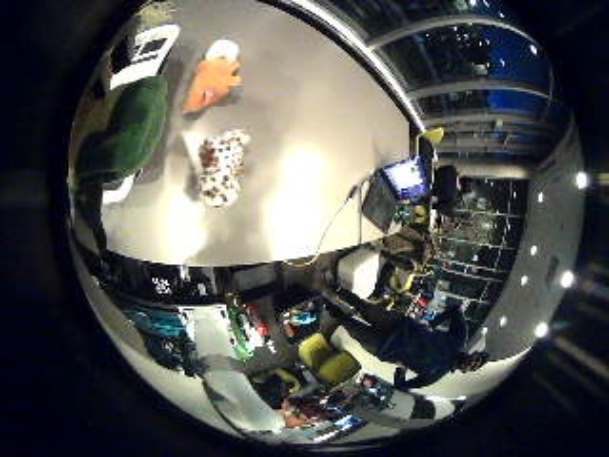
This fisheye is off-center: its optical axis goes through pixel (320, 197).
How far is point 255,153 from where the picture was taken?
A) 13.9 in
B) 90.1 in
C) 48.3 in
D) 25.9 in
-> A)
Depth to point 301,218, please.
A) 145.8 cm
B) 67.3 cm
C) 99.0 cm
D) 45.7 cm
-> D)
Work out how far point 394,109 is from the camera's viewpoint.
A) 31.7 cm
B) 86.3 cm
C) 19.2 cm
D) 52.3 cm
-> B)
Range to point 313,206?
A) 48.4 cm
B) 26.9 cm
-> A)
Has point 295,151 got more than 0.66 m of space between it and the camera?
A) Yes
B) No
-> B)
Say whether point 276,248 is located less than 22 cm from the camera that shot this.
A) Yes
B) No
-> B)
